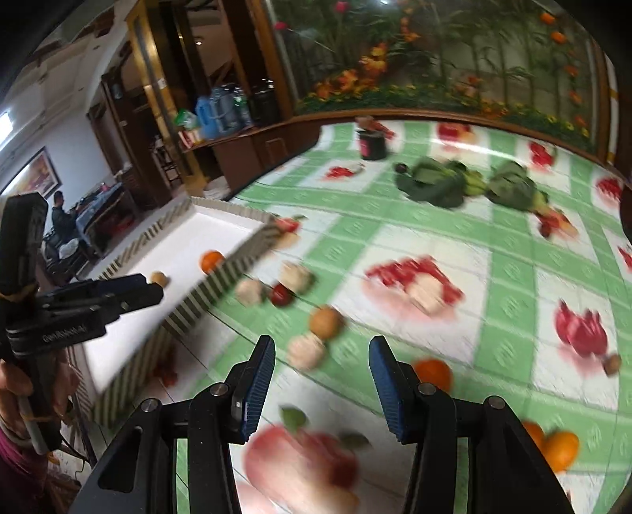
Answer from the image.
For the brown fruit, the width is three centimetres.
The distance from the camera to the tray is twenty-six centimetres.
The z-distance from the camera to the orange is thirteen centimetres.
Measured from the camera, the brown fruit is nineteen centimetres away.
